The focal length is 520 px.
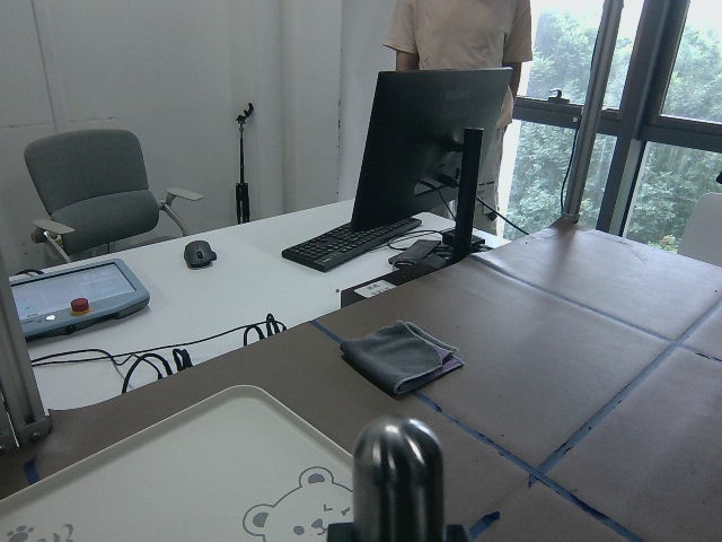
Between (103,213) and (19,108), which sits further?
(19,108)

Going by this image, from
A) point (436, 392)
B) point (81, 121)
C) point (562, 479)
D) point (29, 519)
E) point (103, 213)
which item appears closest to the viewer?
point (29, 519)

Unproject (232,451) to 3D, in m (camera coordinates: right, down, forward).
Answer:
(-0.137, 0.189, 0.560)

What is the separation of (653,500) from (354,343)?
39.0 cm

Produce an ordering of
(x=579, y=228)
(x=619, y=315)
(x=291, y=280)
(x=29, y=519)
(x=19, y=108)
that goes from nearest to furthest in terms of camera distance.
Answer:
(x=29, y=519)
(x=619, y=315)
(x=291, y=280)
(x=579, y=228)
(x=19, y=108)

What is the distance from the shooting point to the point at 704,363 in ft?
2.476

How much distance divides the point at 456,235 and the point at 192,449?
82.9 centimetres

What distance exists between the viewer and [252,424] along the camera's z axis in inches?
23.59

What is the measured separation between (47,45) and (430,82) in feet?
6.236

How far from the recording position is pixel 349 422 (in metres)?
0.611

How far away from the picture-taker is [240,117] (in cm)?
279.4

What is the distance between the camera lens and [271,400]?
0.628 meters

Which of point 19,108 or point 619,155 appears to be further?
point 619,155

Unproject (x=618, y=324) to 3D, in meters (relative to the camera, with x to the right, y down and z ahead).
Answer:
(0.414, 0.081, 0.845)

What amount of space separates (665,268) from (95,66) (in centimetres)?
234.3

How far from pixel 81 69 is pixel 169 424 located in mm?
2217

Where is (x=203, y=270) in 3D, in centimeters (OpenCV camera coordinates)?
(-36.4, -0.9, 121.0)

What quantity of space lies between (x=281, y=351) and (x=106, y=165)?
1670 mm

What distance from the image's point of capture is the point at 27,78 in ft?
7.048

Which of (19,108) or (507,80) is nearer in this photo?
(507,80)

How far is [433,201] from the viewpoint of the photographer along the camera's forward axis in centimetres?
123.2

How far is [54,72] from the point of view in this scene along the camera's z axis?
2192mm

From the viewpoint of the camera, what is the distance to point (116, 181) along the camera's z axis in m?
2.084
